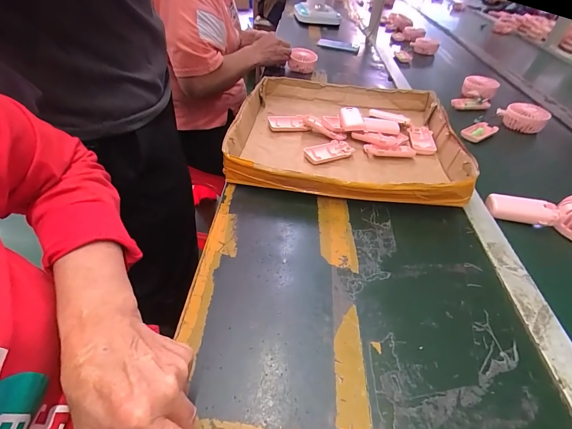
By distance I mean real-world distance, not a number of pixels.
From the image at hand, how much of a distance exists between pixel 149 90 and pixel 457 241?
19.00 inches

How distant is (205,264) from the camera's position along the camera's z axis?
0.380 meters

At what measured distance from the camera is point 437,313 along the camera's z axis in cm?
35.7

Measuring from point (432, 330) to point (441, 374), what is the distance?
4.7 cm

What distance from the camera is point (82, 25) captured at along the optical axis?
0.306 meters

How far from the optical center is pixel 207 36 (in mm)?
606

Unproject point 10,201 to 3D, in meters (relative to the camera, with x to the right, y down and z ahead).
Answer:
(-0.232, -0.011, 0.252)

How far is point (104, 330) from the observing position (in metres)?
0.216

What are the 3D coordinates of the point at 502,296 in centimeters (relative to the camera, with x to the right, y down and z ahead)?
(27.2, 10.3, 37.6)

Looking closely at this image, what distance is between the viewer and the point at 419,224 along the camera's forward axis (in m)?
0.464

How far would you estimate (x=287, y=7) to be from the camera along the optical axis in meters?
1.213

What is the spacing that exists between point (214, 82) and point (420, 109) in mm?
462

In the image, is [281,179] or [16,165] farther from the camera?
[281,179]

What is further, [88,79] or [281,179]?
[281,179]

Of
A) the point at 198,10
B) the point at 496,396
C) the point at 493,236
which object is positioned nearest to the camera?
the point at 496,396

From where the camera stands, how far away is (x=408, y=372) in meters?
0.308

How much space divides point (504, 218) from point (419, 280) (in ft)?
0.694

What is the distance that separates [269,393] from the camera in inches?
11.30

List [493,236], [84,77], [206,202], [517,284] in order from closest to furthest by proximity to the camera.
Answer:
1. [84,77]
2. [517,284]
3. [493,236]
4. [206,202]

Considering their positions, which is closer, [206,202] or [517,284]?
[517,284]

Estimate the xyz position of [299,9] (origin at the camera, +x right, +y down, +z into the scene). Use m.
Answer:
(0.048, -0.718, 1.047)

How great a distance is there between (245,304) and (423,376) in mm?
202

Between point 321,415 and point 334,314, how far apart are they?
10.3cm
